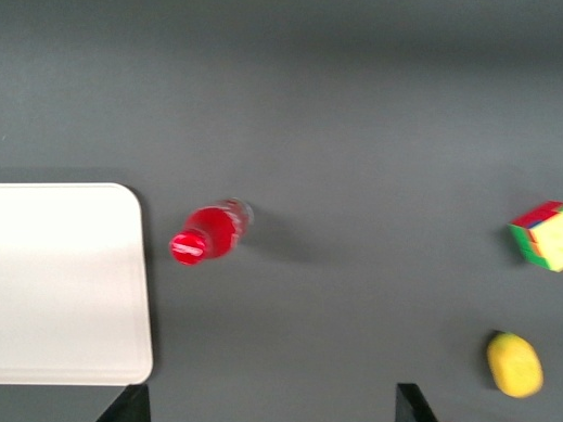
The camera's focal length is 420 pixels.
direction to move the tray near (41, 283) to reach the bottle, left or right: right
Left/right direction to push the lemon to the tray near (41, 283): left.
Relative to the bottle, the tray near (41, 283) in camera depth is farther.
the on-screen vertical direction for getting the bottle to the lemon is down
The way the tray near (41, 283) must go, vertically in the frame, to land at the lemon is down.
